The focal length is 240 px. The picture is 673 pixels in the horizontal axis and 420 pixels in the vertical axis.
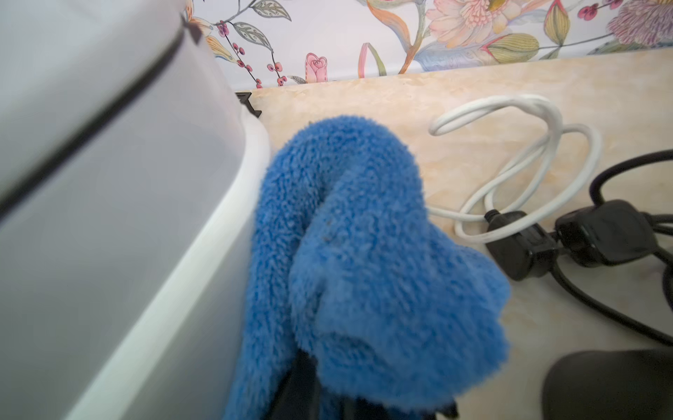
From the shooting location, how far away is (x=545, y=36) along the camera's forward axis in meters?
0.324

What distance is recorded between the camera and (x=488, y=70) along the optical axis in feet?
1.242

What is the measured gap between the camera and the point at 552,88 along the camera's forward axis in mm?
333

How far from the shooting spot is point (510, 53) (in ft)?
1.140

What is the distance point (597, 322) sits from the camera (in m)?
0.183

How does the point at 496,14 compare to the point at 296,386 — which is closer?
the point at 296,386

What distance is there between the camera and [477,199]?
26.2cm

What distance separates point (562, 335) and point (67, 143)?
0.974 ft

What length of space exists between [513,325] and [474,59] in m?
0.354

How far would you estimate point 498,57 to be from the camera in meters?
0.355

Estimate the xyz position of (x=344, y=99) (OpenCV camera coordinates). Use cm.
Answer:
(3.0, -17.8, 43.8)

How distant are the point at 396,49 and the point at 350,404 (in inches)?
17.18

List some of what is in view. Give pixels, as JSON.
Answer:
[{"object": "blue cloth", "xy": [357, 254]}]

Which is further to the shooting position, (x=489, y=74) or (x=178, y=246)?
(x=489, y=74)

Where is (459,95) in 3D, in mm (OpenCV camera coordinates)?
(212, -161, 380)

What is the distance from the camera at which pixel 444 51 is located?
0.365 metres

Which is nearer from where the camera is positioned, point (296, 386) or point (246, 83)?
point (296, 386)

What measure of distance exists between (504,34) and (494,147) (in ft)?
0.514
